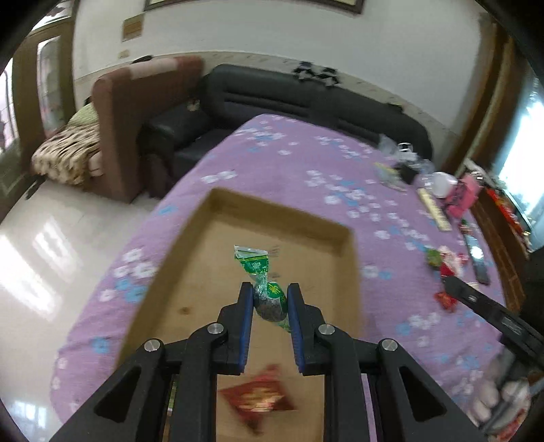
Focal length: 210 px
What is the Euclidean distance between the point at <188, 129> and the point at <195, 250>?
[A] 1.716 meters
[B] 0.740 meters
[C] 1.127 meters
Answer:
C
Range to the point at <195, 250>?
[A] 0.446 meters
[B] 0.241 meters
Answer:
B
Ranking the point at <286, 87> and the point at <448, 222> by distance from the camera, which comes out farther?
[A] the point at <286, 87>
[B] the point at <448, 222>
Answer:
A
